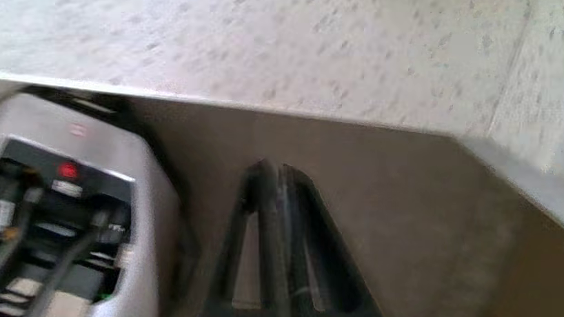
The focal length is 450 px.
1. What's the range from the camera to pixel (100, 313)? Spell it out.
thirty-nine inches
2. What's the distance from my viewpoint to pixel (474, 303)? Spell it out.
fifty-two inches
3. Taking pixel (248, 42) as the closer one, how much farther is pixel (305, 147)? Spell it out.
thirty-nine inches
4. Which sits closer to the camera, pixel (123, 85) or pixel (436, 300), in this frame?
pixel (123, 85)
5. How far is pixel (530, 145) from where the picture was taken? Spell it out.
seven inches
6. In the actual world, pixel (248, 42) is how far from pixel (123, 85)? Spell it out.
two inches
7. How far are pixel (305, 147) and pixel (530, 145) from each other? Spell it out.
thirty-nine inches
